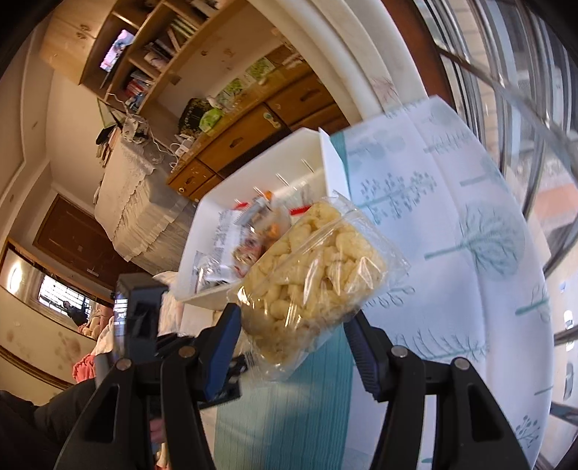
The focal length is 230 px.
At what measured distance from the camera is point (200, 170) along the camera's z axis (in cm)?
114.7

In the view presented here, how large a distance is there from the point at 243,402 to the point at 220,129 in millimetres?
1012

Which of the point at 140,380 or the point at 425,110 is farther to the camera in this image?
the point at 425,110

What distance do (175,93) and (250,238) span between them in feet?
5.103

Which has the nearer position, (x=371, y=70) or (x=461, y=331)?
(x=461, y=331)

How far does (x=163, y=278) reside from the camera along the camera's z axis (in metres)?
1.052

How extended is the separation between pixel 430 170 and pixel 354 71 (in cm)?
21.7

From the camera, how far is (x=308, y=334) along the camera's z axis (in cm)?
10.6

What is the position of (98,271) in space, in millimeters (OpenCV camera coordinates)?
(-2884, 491, 2482)

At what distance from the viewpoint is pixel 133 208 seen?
56.63 inches

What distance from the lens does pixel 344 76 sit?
323 millimetres

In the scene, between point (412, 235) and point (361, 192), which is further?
point (361, 192)

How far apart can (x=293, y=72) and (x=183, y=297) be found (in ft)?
2.849

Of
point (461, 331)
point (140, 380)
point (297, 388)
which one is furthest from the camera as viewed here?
point (297, 388)

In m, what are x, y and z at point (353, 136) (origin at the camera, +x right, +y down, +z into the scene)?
(0.125, -0.194, 0.400)

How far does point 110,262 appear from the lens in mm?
2676

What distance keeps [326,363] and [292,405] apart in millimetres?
74

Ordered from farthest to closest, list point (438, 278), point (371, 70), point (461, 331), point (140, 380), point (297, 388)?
point (371, 70), point (297, 388), point (438, 278), point (461, 331), point (140, 380)

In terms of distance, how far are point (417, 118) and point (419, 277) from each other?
0.289 metres

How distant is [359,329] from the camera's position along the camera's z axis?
0.091 m

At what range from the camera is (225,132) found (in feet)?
3.081

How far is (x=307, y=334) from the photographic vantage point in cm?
10.6

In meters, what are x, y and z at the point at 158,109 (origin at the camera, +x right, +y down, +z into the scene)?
(-0.941, -0.924, 1.251)
